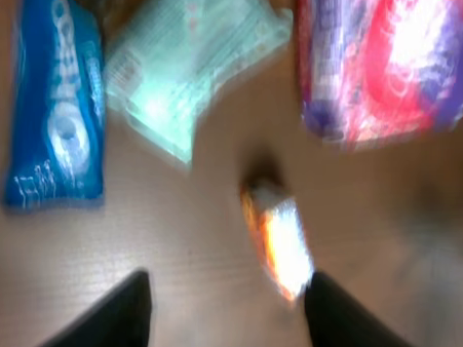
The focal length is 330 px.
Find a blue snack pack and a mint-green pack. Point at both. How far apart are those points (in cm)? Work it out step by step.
Blue snack pack: pixel (58, 98), depth: about 19.0 cm
Mint-green pack: pixel (193, 61), depth: about 20.3 cm
Offset in the image plane: about 8.1 cm
Depth offset = 20.3 - 19.0 = 1.3 cm
Distance = sqrt(offset in the image plane^2 + depth offset^2) = sqrt(8.1^2 + 1.3^2) = 8.2 cm
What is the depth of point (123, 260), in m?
0.258
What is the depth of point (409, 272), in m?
0.365
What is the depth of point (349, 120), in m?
0.228
